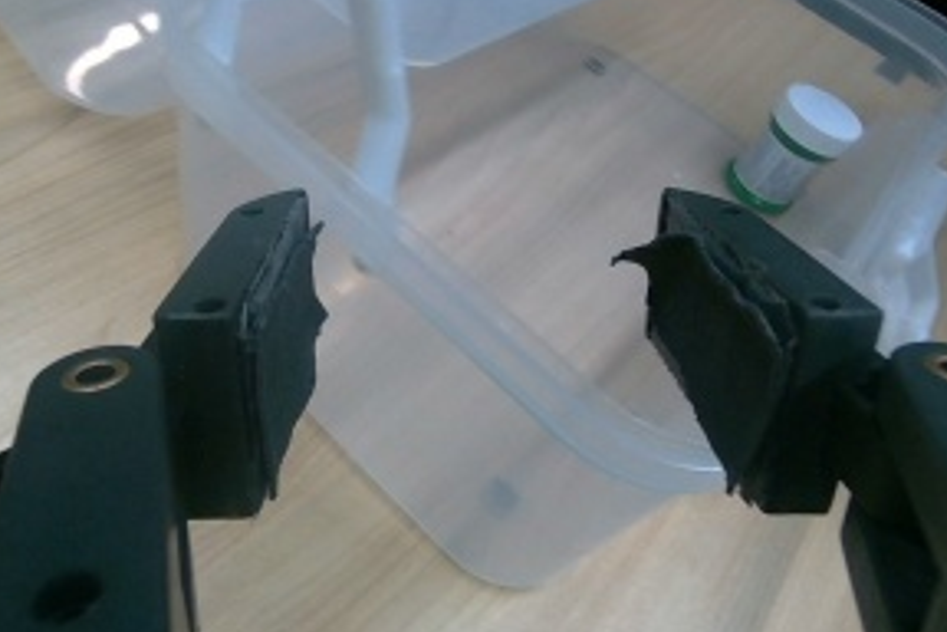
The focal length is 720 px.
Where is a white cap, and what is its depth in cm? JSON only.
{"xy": [813, 116], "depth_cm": 33.8}
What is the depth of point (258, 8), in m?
0.194
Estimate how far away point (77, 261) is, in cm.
24.8
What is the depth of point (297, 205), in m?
0.103
